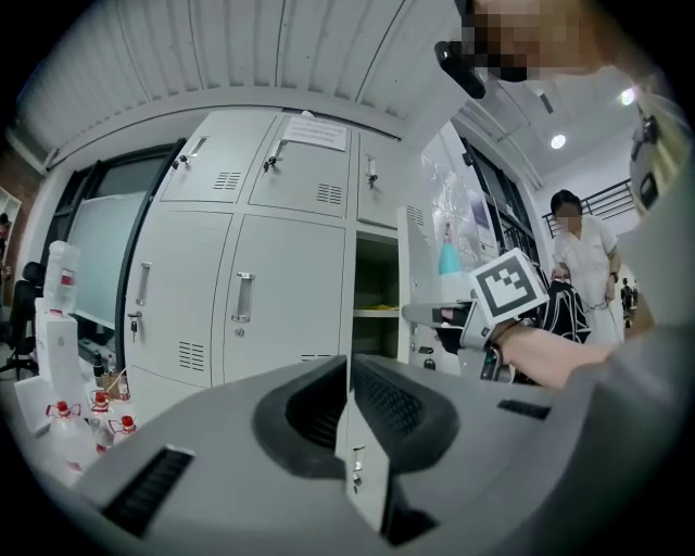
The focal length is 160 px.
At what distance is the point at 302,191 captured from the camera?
41.3cm

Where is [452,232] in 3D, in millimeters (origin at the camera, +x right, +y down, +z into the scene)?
(479, -207, 671)

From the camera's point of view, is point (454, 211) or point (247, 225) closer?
point (247, 225)

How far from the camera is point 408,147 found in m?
1.354

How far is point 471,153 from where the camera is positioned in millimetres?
2717

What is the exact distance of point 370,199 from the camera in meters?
0.466

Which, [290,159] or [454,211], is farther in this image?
[454,211]

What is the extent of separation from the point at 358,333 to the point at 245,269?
632 millimetres

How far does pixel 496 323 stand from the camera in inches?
5.24

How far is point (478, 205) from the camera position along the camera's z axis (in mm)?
1572

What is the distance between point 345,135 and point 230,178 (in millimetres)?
435

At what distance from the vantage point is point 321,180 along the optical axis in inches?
17.22

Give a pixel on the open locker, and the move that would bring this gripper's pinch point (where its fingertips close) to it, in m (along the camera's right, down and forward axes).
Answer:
(376, 292), offset (0.140, 0.029, 0.763)

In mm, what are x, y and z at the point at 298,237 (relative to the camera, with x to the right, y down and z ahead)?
(-125, -99, 388)

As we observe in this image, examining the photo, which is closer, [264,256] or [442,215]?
[264,256]

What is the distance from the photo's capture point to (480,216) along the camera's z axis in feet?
5.009

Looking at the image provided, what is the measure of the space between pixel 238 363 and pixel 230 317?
0.338ft

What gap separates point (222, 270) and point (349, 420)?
480 millimetres
